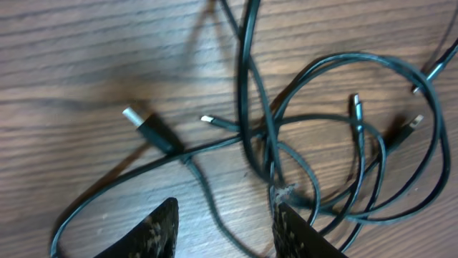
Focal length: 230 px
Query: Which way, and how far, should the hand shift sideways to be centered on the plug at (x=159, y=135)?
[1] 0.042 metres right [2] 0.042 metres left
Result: 2
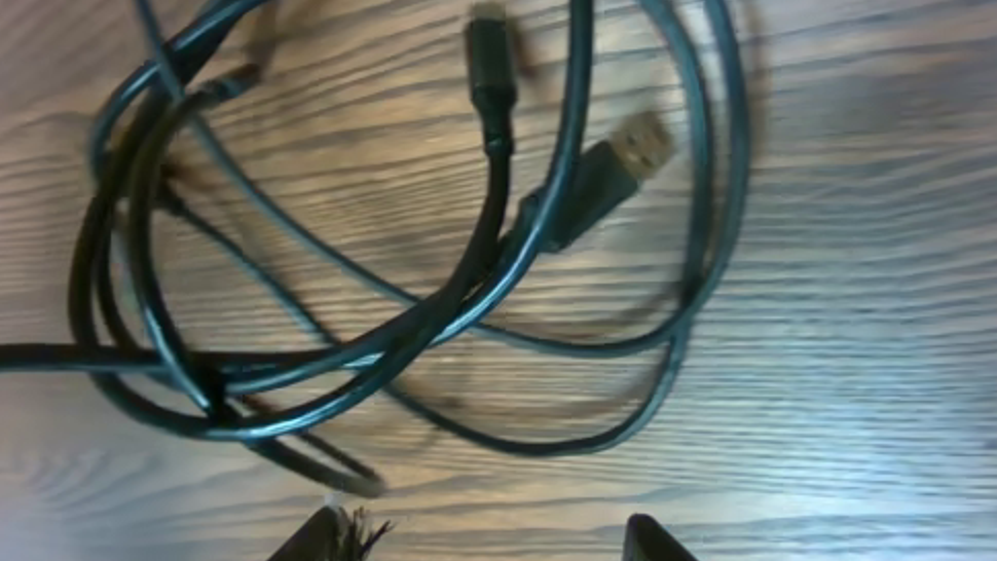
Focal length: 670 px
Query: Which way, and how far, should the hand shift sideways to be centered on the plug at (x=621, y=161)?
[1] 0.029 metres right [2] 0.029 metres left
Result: 1
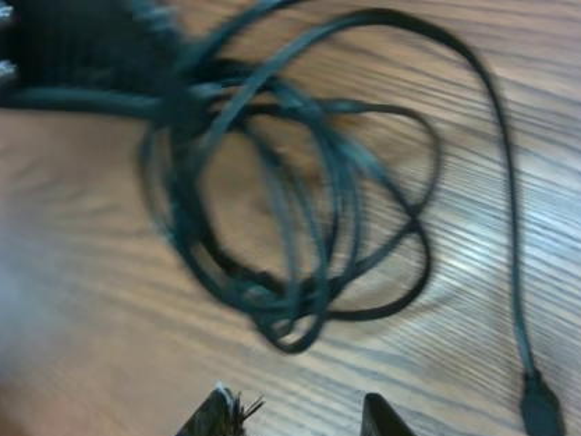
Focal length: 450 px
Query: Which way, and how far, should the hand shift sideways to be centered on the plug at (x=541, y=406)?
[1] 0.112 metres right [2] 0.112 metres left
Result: 1
